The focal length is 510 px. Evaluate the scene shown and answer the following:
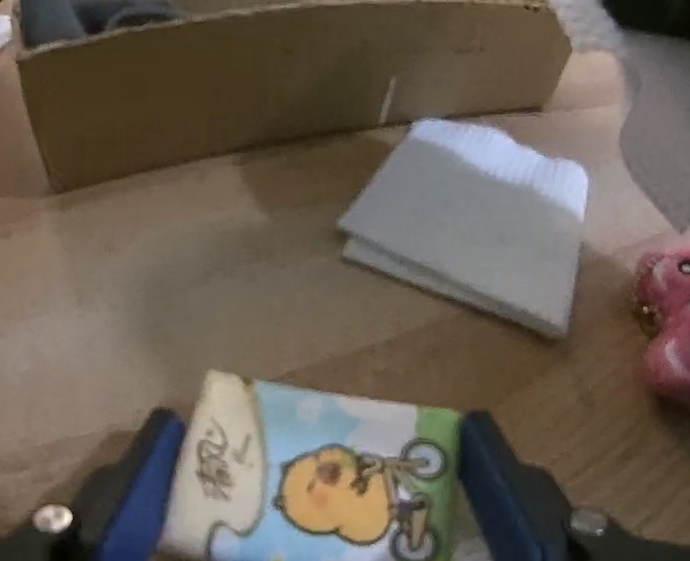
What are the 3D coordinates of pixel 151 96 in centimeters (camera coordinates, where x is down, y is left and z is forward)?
(-6.5, 6.7, 16.1)

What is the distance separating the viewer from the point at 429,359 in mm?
153

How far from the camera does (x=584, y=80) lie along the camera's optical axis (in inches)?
11.75

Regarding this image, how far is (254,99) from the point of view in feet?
0.60

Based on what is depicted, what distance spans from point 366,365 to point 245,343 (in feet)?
0.12

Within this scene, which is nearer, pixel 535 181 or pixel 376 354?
pixel 376 354

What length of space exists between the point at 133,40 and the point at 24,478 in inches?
5.31

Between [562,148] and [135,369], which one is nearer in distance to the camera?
[135,369]

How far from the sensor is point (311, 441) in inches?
4.20

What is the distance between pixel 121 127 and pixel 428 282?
12.3 centimetres

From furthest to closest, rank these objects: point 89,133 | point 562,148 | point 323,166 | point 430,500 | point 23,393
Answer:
point 562,148 > point 323,166 > point 89,133 > point 23,393 > point 430,500

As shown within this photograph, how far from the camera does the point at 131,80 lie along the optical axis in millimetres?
152

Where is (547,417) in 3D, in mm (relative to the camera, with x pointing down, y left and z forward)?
(42, -63, 144)

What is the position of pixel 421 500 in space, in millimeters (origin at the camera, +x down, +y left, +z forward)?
(47, -17, 101)

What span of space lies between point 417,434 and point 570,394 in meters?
0.07

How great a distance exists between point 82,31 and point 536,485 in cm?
21.4

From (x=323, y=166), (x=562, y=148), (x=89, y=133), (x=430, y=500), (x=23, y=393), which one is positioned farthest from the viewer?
(x=562, y=148)

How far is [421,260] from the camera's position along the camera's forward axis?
17.3 centimetres

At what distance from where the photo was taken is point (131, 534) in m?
0.08

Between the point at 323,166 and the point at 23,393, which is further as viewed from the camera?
the point at 323,166

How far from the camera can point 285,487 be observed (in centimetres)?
10.0

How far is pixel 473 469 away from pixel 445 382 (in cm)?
4.7

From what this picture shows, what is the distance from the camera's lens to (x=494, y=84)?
227mm
